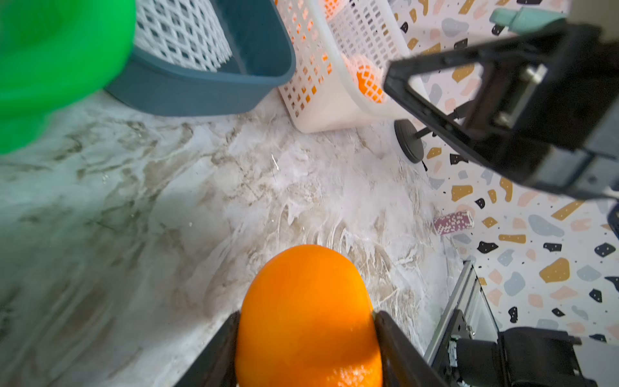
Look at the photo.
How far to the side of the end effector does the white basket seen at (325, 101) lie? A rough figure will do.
right by 0.02 m
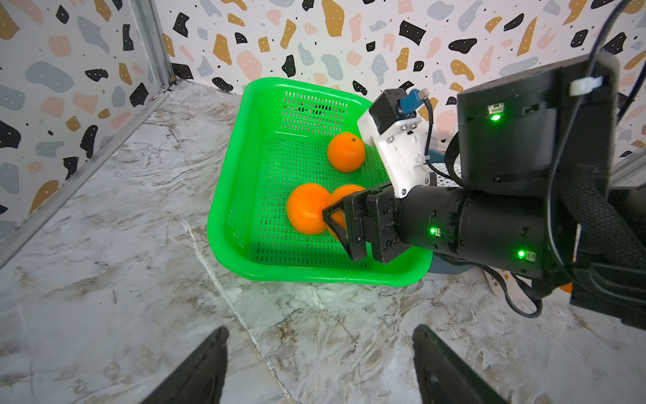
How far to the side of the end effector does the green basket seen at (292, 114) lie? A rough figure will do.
left by 0.05 m
